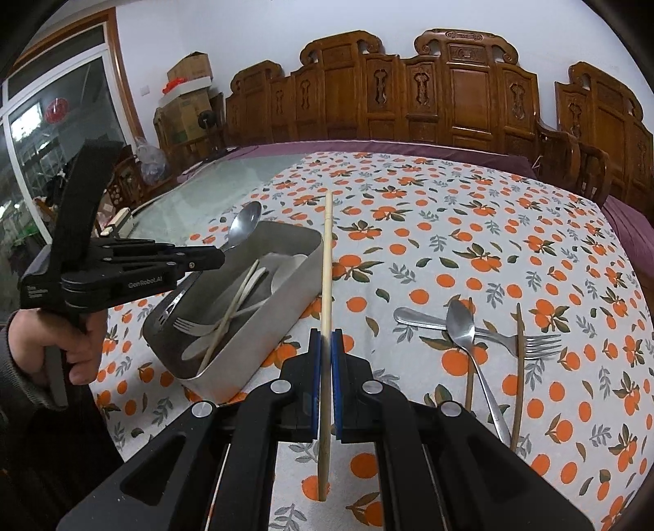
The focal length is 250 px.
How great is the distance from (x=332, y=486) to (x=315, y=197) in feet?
1.479

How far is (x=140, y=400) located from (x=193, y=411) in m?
0.240

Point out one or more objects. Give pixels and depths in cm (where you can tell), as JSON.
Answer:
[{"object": "orange-print tablecloth", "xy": [450, 229], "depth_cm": 32.8}, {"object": "fork", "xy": [491, 333], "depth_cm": 19.3}, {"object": "tray", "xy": [299, 262]}, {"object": "pale chopstick", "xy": [326, 262]}, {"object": "spoon", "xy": [466, 331], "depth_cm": 19.8}]

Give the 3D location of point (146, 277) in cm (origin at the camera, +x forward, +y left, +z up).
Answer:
(12.5, 10.8, -0.1)

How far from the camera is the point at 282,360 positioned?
226mm

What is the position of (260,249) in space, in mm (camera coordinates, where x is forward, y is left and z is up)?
(342, 91, 36)

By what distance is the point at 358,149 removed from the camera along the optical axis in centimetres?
105.9

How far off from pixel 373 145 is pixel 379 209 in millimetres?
866

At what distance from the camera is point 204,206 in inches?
22.95

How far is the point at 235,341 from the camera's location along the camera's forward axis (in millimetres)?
187

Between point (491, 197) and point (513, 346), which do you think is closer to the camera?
point (513, 346)

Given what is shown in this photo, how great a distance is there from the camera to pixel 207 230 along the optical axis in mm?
455

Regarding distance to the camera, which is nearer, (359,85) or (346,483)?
(346,483)

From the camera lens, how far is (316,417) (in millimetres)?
71

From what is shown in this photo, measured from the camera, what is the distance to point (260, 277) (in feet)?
1.028

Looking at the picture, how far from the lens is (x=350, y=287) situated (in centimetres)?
28.0

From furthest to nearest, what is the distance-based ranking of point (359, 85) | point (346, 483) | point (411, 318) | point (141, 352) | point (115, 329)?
point (359, 85)
point (115, 329)
point (141, 352)
point (411, 318)
point (346, 483)

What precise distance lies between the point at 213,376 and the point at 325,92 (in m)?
1.522
